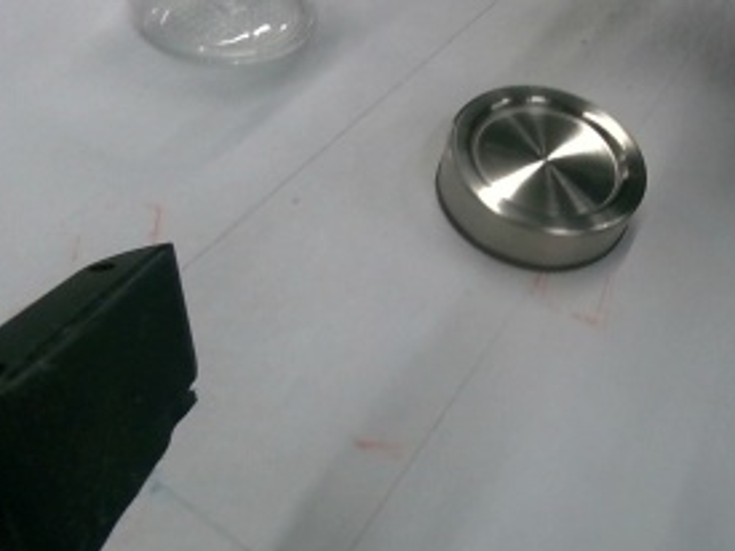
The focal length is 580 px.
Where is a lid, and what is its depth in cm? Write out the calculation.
Location: (543, 172)
Opposite edges: (448, 141), (632, 214)
Span in the image = sqrt((632 - 448)^2 + (214 - 141)^2) = 198 px
Physical span ≈ 6.7 cm
Depth = focal length * physical span / span in the image = 580 * 6.7 / 198 = 19.6 cm
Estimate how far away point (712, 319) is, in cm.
20.0
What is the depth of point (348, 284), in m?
0.186
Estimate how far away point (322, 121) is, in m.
0.221
